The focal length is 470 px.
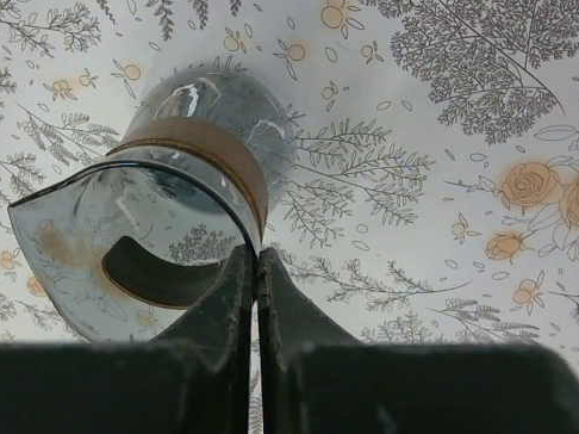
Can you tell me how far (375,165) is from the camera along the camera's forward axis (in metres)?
0.262

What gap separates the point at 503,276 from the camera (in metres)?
0.291

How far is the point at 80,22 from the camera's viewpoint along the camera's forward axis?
233 millimetres

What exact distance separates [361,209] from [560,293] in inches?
5.34

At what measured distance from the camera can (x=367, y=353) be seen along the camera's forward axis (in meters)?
0.034

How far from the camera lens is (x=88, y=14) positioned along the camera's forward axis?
0.231 m

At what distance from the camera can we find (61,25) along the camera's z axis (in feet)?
0.766

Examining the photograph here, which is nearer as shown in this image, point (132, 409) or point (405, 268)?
point (132, 409)

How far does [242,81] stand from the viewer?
0.800 ft

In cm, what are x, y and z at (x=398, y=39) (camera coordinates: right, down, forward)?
(5.4, -8.9, 23.4)

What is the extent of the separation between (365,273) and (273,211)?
0.229 ft

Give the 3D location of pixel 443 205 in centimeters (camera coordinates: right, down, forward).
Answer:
(8.8, -0.7, 27.2)

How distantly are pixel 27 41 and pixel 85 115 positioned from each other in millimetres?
47

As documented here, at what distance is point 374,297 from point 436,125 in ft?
0.371

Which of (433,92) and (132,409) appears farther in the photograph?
(433,92)

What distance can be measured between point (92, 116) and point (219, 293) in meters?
0.193

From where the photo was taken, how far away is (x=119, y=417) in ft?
0.100

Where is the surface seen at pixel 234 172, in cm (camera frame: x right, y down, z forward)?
(-2.0, -1.6, 16.9)

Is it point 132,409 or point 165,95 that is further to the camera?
point 165,95

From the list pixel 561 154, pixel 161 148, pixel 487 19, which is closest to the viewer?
pixel 161 148

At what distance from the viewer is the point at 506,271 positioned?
0.289 metres

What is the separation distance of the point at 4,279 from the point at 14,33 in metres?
0.162

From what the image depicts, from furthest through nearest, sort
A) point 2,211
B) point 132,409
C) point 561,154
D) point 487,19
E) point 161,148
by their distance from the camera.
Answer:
point 2,211 > point 561,154 > point 487,19 > point 161,148 > point 132,409
